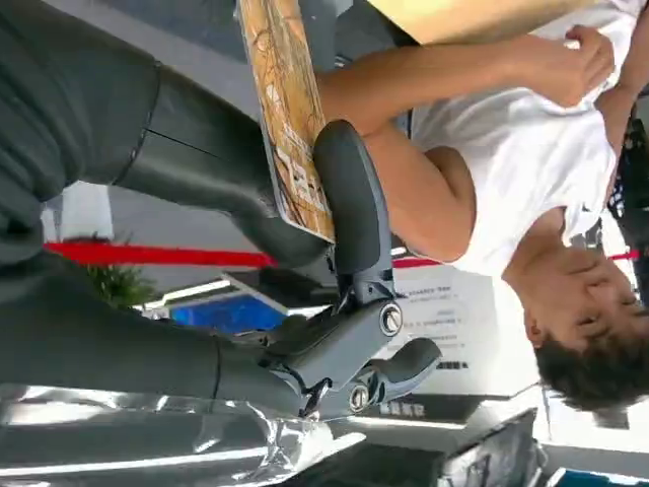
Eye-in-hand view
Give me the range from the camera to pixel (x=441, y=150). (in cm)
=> 68.8 cm
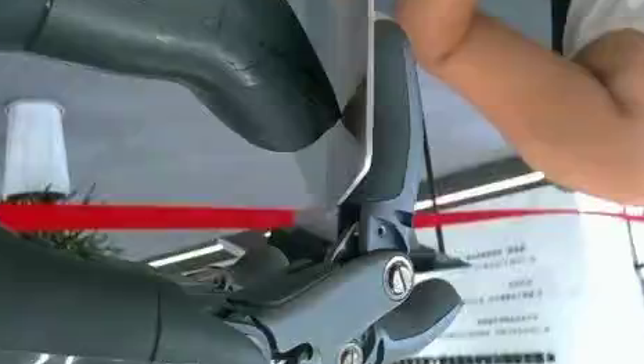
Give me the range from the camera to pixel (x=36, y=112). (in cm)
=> 278.2 cm
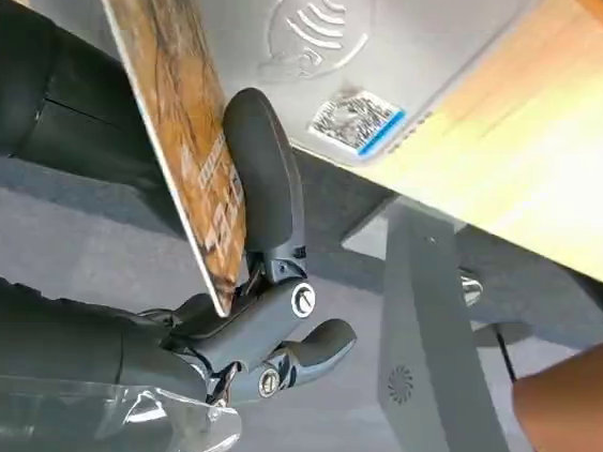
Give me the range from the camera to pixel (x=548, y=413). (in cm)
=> 45.3 cm
